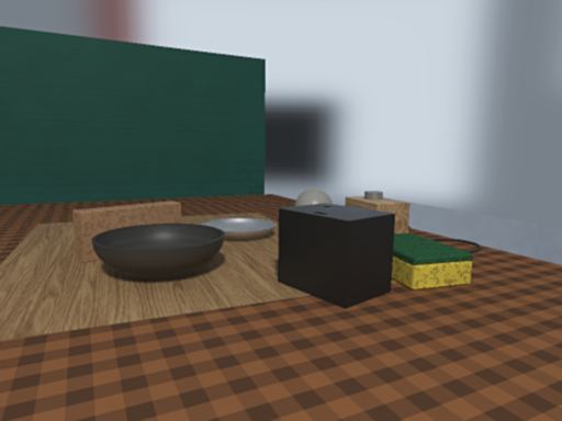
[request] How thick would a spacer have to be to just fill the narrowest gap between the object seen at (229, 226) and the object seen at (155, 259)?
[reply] 60 millimeters
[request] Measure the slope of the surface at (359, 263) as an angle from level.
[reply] 90 deg
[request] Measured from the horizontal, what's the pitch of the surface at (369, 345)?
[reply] 0 deg
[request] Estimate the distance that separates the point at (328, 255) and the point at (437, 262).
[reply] 99 millimeters
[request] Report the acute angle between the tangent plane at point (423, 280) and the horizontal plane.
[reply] 90 deg
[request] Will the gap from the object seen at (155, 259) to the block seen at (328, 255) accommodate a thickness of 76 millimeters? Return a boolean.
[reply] False
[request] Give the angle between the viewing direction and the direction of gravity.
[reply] 81 deg
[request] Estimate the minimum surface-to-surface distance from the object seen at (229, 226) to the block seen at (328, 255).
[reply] 125 millimeters
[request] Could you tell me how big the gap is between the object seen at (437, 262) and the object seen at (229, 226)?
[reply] 131 millimeters
